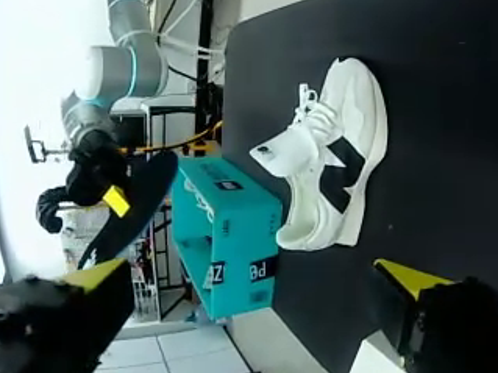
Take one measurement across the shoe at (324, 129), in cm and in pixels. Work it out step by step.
Actual span ≈ 28.4 cm
Edge pixels: (287, 249), (347, 58)
Span in pixels = sqrt((347 - 287)^2 + (249 - 58)^2) = 200 px
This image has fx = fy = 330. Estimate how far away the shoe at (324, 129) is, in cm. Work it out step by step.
Depth = focal length * actual span / span in pixels = 330 * 28.4 / 200 = 46.9 cm
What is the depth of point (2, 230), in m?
2.821
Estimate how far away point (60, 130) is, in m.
2.958
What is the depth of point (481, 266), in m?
0.286
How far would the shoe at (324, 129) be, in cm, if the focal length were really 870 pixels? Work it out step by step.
Depth = focal length * actual span / span in pixels = 870 * 28.4 / 200 = 123.5 cm
